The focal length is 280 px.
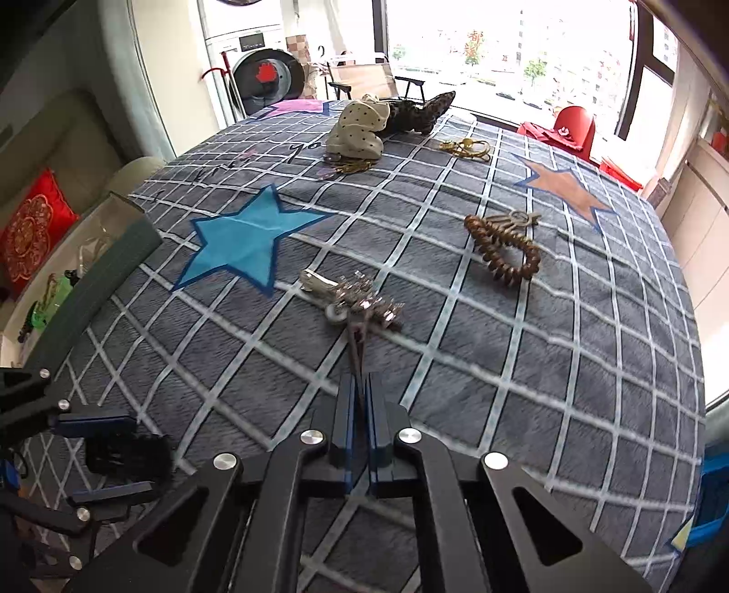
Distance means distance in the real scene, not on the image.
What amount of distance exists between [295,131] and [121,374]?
37.2 centimetres

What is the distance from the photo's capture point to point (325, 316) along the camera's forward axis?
0.15 metres

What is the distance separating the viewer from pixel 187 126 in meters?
0.81

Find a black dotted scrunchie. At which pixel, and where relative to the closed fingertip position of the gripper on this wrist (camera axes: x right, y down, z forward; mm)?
[419, 114], offset (75, -273, 141)

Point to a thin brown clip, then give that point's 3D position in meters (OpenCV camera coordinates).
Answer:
(356, 351), at (0.000, 0.020, 0.141)

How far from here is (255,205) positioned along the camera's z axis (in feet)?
0.74

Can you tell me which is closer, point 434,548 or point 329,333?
point 434,548

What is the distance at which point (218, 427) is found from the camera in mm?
121

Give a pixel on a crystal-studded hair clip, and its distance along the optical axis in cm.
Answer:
(365, 297), 15.5 cm

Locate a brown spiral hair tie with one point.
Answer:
[506,251]

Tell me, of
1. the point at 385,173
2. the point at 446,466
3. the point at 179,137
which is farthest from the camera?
the point at 179,137

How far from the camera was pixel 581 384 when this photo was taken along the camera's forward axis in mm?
118

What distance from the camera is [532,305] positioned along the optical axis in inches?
5.87

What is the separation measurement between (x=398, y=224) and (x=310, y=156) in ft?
0.53

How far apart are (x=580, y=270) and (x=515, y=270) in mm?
75

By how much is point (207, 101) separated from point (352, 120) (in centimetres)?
114.0

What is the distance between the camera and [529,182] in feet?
0.77

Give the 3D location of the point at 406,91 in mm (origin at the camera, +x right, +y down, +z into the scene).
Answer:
(305, -1357, 1311)

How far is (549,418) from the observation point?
111 mm

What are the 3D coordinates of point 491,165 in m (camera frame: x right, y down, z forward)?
(0.149, -0.162, 0.254)

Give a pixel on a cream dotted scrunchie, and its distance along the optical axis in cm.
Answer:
(360, 132), 24.5 cm

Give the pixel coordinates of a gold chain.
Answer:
(467, 148)
